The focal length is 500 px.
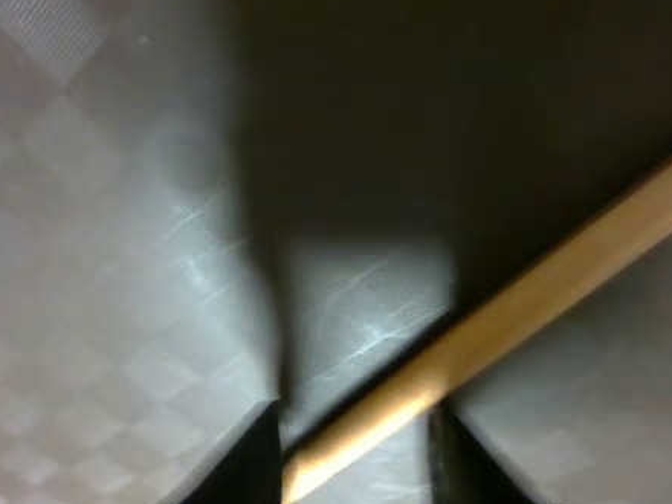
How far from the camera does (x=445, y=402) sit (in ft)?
0.31

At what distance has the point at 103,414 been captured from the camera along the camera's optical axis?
0.11m

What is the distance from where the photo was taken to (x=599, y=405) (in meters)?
0.09

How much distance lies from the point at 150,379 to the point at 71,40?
0.06 m

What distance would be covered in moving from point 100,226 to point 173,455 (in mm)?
57

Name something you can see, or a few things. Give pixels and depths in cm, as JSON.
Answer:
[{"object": "chopstick", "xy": [581, 269], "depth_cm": 7.7}]

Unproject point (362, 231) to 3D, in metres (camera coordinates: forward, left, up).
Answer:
(0.079, -0.004, 0.003)

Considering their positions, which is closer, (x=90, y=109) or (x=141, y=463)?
(x=90, y=109)

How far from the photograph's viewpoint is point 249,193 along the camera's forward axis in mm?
77

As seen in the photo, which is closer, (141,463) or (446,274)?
(446,274)

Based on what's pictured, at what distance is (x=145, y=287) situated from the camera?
0.09 meters

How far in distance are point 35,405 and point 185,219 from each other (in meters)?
0.06

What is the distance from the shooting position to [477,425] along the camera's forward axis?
96 mm

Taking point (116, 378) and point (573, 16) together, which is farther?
point (116, 378)

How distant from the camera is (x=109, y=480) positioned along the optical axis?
0.387 feet

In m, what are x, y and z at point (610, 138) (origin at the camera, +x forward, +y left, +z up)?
(0.068, -0.038, 0.016)

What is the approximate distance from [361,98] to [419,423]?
2.51 inches

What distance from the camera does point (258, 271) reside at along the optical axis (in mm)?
84
